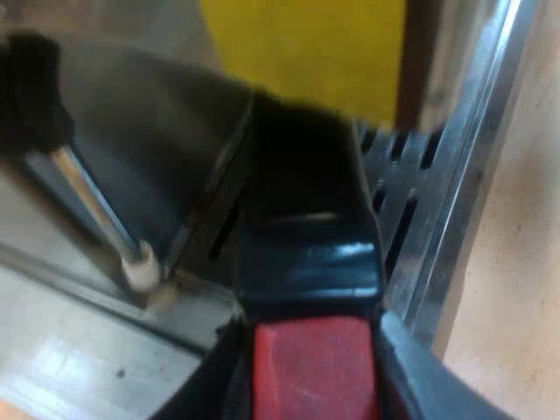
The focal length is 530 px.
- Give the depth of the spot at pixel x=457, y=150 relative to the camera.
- 27.0 cm
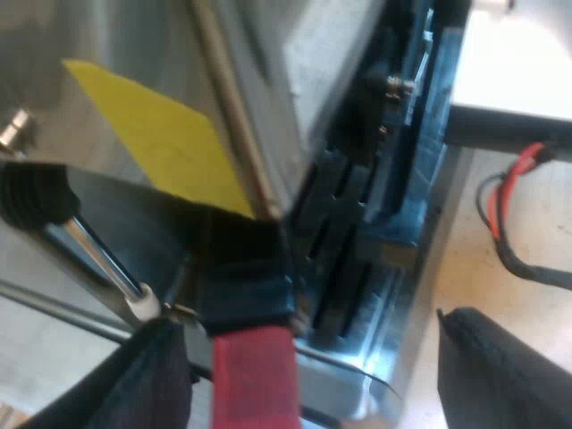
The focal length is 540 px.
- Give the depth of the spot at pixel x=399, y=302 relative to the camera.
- 27.9 cm
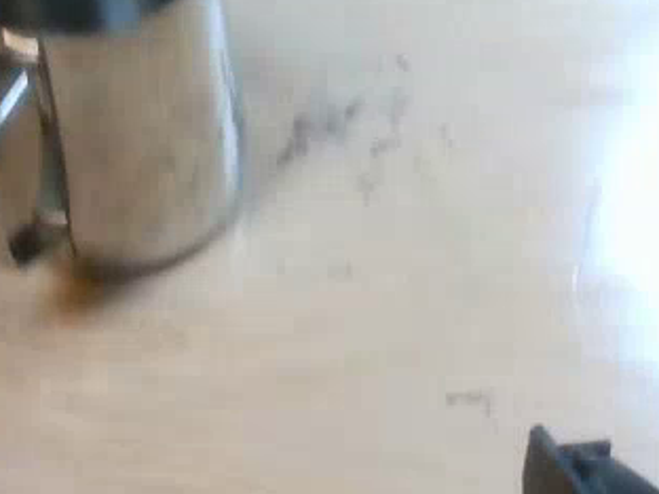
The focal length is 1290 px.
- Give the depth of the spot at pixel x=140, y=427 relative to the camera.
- 33.1 cm
